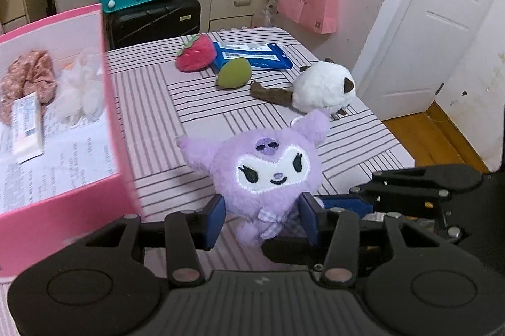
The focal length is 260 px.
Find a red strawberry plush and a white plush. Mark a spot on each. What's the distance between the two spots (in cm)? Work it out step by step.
Red strawberry plush: pixel (198, 52), depth ≈ 35.5 cm
White plush: pixel (318, 88), depth ≈ 31.8 cm
Offset in the image plane ≈ 17.4 cm
Depth offset = 35.5 - 31.8 = 3.7 cm
Total distance = √(offset in the image plane² + depth offset²) = √(17.4² + 3.7²) = 17.8 cm
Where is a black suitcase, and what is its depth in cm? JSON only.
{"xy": [173, 16], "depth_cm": 83.4}
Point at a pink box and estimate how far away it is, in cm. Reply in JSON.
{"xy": [48, 231], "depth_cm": 12.3}
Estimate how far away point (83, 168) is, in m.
0.234
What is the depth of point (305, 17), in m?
0.990
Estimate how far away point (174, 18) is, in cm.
83.8
